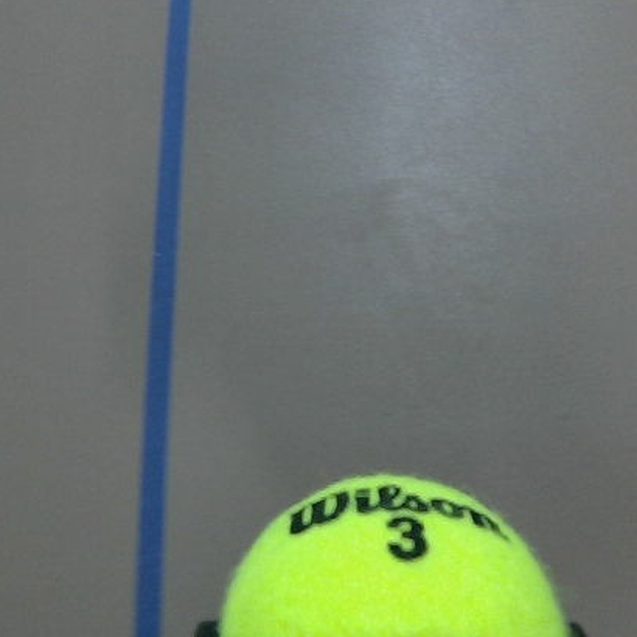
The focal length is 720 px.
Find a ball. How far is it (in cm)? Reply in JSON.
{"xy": [382, 555], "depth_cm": 12.6}
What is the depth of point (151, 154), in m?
0.332
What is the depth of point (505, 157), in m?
0.317
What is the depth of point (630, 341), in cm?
29.0
